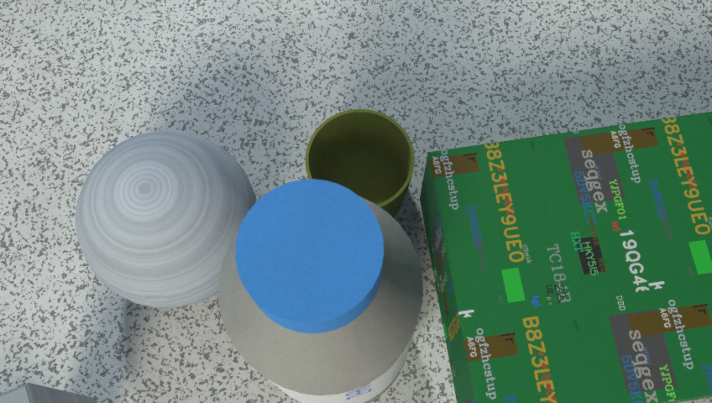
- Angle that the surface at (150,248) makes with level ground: 36°
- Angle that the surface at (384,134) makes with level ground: 86°
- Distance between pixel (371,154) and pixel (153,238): 0.089m
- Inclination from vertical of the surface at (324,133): 3°
